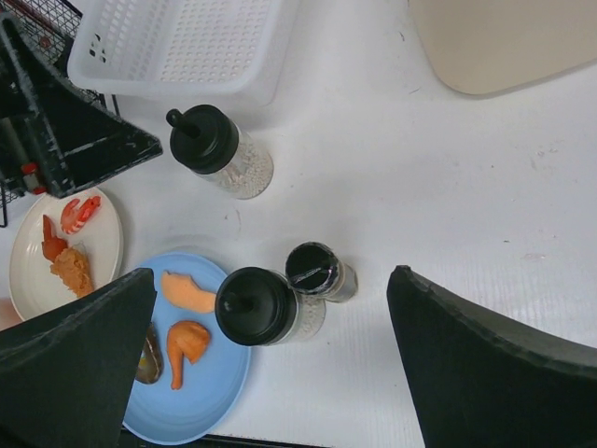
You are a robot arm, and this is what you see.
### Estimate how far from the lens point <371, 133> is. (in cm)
43.3 centimeters

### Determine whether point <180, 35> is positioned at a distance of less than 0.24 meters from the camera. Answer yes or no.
no

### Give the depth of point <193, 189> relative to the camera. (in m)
0.492 meters

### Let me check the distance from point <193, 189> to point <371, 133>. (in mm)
222 millimeters

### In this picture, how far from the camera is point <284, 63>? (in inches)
19.3 inches

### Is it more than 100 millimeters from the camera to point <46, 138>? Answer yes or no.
yes

